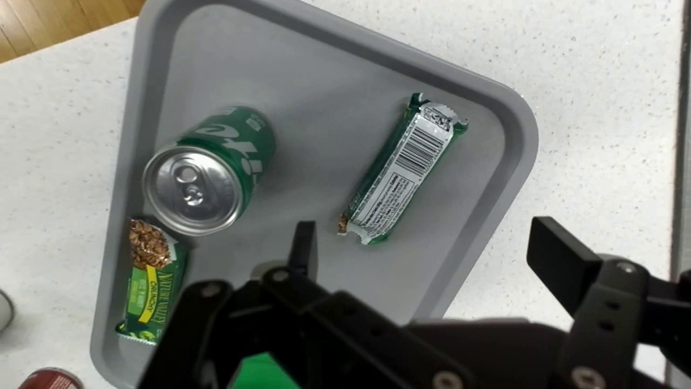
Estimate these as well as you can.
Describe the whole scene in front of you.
A grey tray sits on a speckled white countertop, holding a green drink can and two snack bars in green wrappers. My black gripper fingers reach in from the bottom, partly hiding a bright green object. Part of a reddish can shows at the lower left, and a bit of wooden floor is visible at the upper left.

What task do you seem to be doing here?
I seem to be picking up or placing items on a grey tray.

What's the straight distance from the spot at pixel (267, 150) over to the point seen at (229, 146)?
5.5 centimeters

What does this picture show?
It shows a robot gripper over a grey tray with a green can and wrapped snack bars on a white speckled counter.

